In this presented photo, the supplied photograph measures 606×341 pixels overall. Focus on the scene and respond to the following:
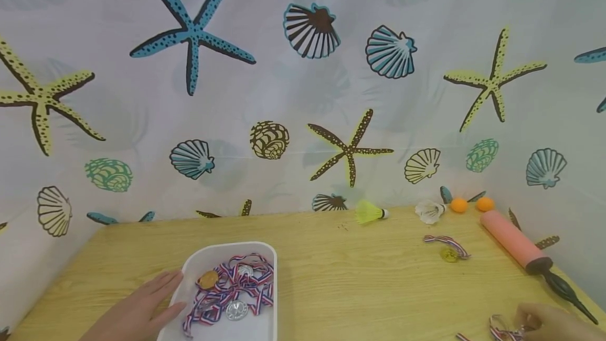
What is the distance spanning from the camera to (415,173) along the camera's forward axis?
26.40 inches

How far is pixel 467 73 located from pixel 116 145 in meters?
0.721

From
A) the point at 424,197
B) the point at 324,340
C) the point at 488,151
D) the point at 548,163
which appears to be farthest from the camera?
the point at 424,197

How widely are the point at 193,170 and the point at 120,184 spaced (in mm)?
165

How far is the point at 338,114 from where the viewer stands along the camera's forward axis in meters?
0.576

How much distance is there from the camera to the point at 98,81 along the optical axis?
0.525 metres

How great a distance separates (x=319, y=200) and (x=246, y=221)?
7.48 inches

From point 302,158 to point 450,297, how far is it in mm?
422

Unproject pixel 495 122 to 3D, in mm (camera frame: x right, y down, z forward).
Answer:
(436, -122, 600)

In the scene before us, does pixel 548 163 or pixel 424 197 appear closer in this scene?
pixel 548 163

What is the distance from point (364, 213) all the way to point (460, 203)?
10.45 inches

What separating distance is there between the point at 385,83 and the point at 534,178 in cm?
40.8

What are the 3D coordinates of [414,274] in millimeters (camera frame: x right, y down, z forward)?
(221, 229, 535)

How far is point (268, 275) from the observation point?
543mm

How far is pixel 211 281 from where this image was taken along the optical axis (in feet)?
1.742

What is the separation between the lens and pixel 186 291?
0.490m

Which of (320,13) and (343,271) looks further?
(343,271)

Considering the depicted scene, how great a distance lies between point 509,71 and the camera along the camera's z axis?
21.17 inches

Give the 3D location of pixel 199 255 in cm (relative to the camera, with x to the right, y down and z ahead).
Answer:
(-19.1, 17.4, 53.3)

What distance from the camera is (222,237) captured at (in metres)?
0.668

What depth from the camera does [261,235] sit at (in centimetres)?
65.6

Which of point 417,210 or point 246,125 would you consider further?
point 417,210

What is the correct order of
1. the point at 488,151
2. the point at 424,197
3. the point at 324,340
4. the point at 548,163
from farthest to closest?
the point at 424,197, the point at 488,151, the point at 548,163, the point at 324,340
